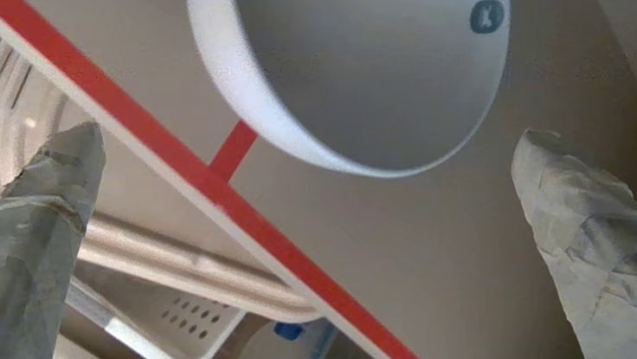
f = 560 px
Is the surface at (169,101) nearer than 420 mm to the camera or not? (Y/N)
Answer: Y.
Need depth of the surface at (450,307) from the camera. Report lengths in millimetres. No need to be exact. Leave out the unit.
Answer: 285
Distance from the surface at (221,42) to the surface at (183,233)? Report lengths in millimetres. No need to be exact. Leave out the unit.
Answer: 174
